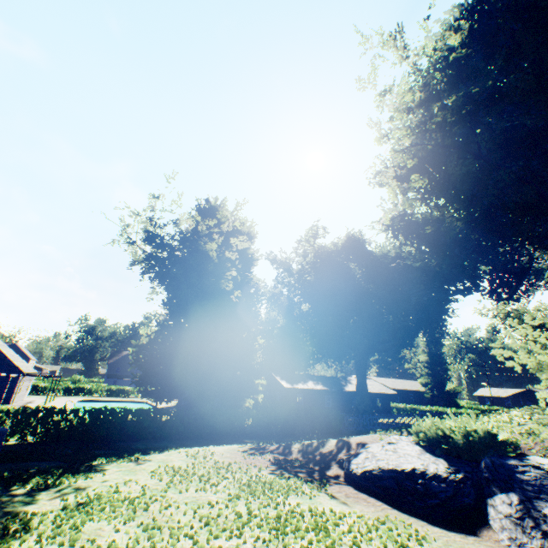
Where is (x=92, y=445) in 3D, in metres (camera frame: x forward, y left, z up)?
(15.24, 10.12, -9.55)

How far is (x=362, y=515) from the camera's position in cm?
655

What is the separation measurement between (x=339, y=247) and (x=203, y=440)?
99.2 feet

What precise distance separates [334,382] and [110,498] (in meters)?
44.9

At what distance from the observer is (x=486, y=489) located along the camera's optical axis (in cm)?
669

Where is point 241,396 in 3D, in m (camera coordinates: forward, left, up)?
(27.22, 3.27, -12.12)

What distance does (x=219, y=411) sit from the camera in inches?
794

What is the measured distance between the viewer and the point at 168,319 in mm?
28688

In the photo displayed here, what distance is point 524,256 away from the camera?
60.4ft

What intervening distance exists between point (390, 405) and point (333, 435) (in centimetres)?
2963

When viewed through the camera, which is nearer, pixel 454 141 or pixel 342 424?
pixel 454 141

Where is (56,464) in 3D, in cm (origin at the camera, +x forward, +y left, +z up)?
(870, 692, -605)

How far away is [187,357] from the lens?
1005 inches

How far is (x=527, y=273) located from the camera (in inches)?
808

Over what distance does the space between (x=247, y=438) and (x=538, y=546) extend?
17458 millimetres

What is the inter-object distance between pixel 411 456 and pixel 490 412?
6.35 m

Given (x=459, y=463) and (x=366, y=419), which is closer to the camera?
(x=459, y=463)

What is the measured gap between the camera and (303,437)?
70.3 feet

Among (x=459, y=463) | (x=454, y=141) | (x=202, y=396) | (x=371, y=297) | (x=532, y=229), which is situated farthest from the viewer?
(x=371, y=297)

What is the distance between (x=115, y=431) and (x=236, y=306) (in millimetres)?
15413

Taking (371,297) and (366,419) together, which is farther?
(371,297)

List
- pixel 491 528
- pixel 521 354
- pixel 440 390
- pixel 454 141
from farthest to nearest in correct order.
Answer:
pixel 440 390, pixel 454 141, pixel 491 528, pixel 521 354

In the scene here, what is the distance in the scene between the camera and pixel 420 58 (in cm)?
2234
